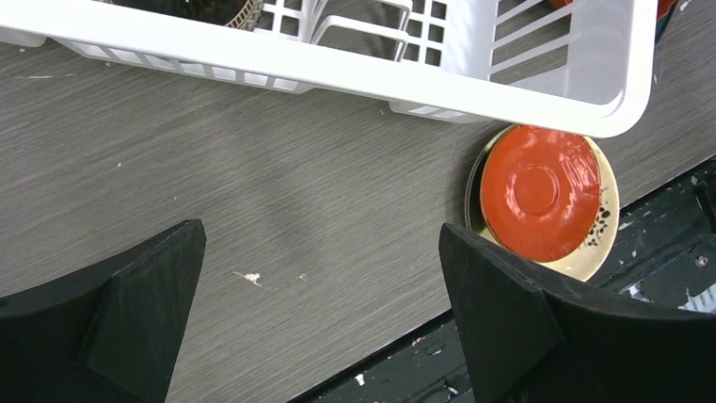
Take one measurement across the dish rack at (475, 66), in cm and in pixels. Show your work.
Real span ~ 38.8 cm
Edge pixels: (12, 44), (652, 44)
Span in the image = 652 - 12 = 640 px
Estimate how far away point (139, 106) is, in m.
0.30
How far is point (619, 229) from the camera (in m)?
0.38
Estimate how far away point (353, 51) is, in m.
0.33
